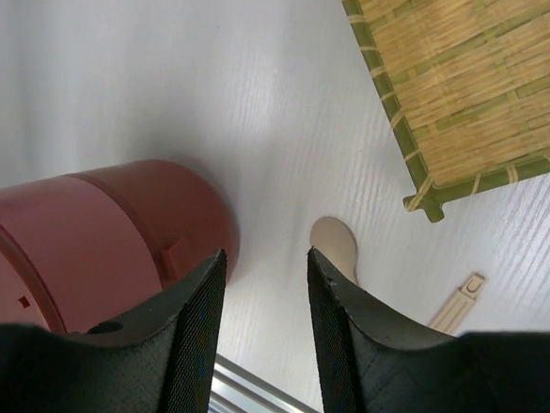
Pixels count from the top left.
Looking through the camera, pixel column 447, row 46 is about 20.3 cm away.
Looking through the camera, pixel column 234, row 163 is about 29.6 cm away.
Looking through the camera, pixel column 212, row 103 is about 29.0 cm away.
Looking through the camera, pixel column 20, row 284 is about 17.5 cm away.
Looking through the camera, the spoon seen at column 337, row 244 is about 27.2 cm away.
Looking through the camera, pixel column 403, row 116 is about 21.8 cm away.
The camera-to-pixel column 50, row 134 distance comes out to 39.6 cm.
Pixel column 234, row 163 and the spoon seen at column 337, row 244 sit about 10.3 cm from each other.
